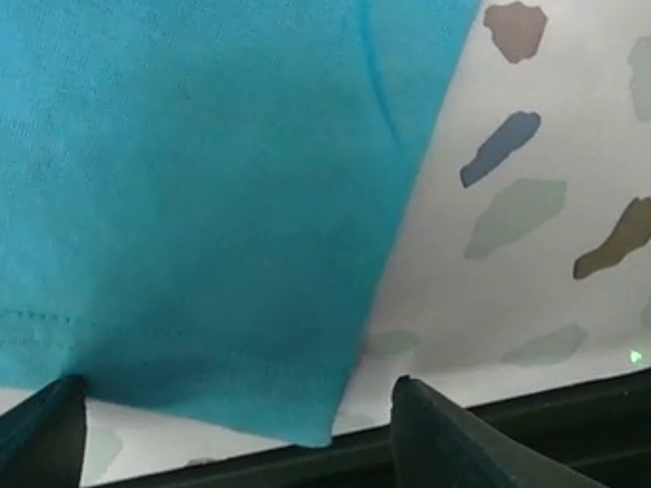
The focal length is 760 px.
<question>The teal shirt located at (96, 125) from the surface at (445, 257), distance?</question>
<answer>67 mm</answer>
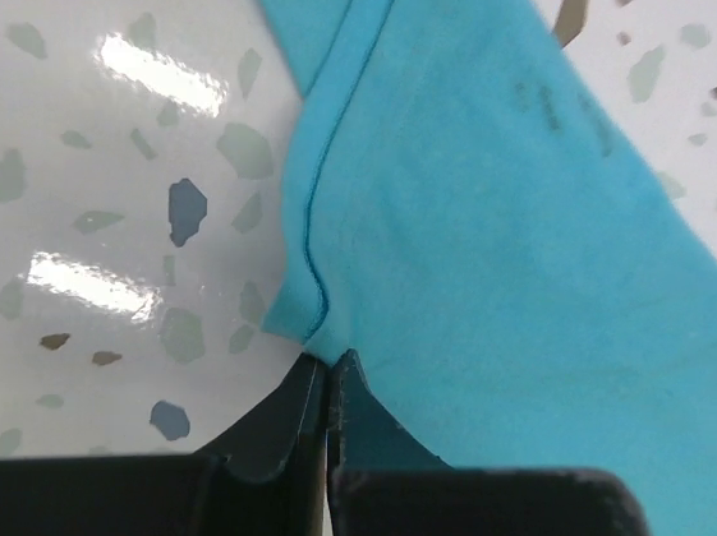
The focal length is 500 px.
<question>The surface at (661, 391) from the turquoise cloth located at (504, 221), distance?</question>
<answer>105 mm</answer>
